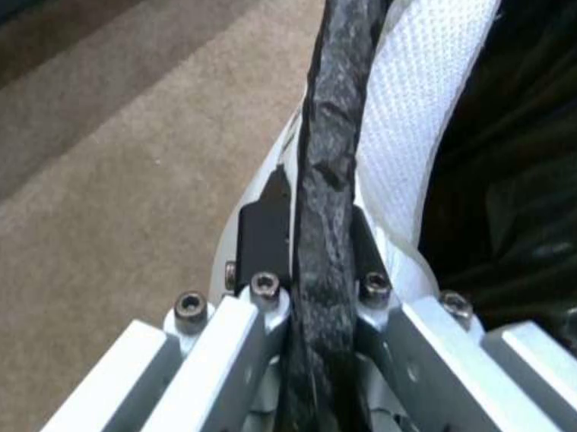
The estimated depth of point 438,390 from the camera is 80mm.
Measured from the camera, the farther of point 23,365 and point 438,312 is point 23,365.
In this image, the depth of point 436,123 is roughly 171mm.
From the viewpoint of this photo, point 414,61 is 155mm away.
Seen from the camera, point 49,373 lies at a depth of 376mm.
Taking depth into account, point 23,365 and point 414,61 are 429mm apart.
